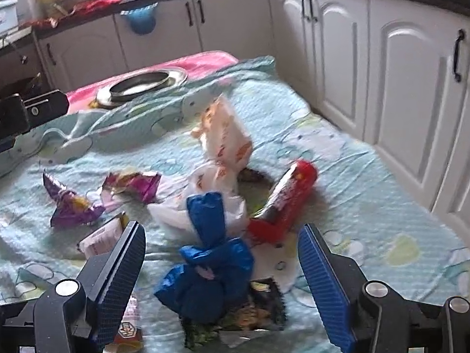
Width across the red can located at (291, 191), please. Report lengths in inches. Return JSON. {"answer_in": 1.3}
